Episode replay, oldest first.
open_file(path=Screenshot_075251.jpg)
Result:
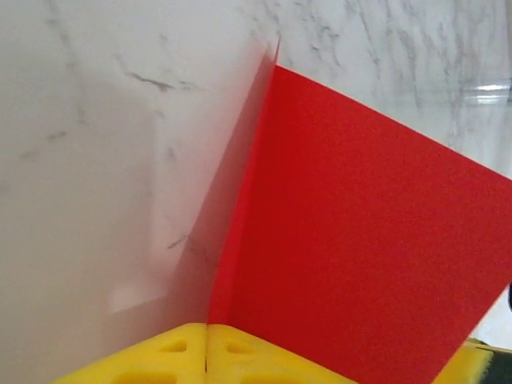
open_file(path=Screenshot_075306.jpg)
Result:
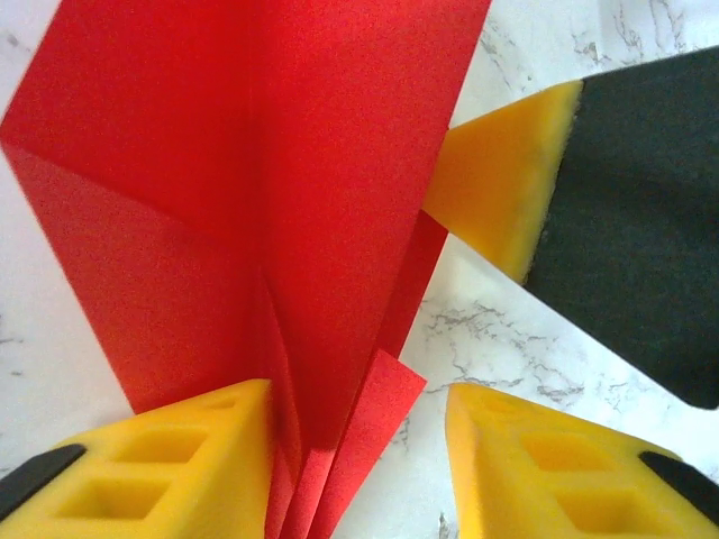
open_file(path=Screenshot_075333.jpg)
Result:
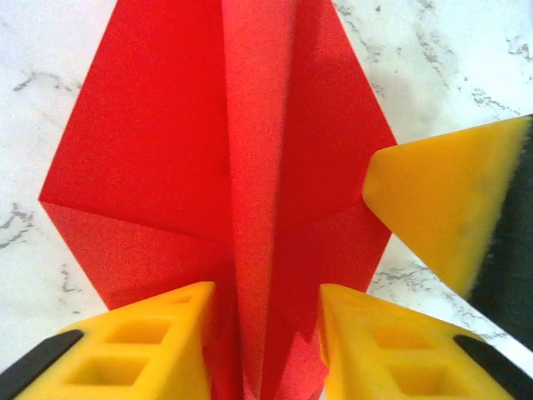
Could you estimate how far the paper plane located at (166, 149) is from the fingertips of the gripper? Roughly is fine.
roughly 5 cm

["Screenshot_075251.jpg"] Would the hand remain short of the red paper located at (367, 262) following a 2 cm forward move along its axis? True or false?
True

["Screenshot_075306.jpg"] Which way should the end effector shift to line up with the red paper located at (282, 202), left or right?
Easy: left.

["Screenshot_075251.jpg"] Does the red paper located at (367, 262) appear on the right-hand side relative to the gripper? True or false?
True

